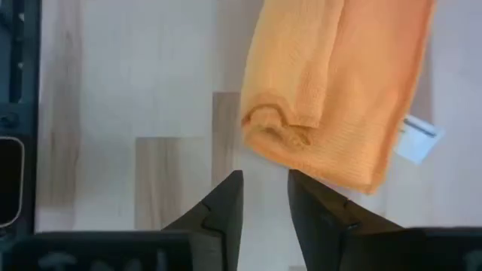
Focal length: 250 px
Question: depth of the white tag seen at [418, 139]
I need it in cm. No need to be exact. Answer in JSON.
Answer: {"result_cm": 14}

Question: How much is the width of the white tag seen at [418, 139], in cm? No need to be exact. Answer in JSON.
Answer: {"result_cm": 2}

